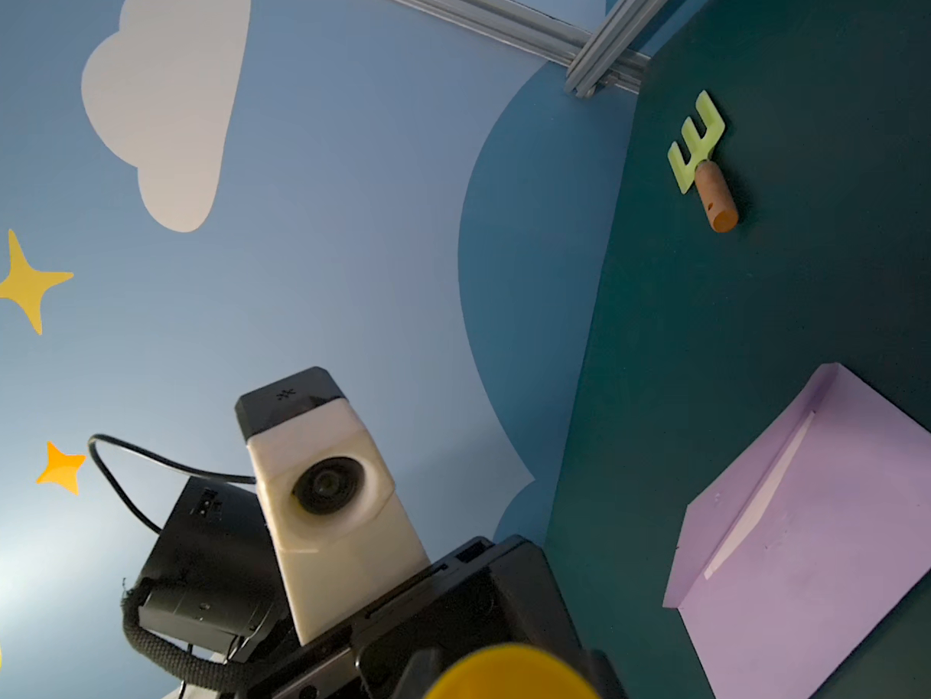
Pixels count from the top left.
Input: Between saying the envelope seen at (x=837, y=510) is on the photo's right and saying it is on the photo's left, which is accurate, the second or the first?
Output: The first
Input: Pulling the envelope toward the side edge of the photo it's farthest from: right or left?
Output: Left
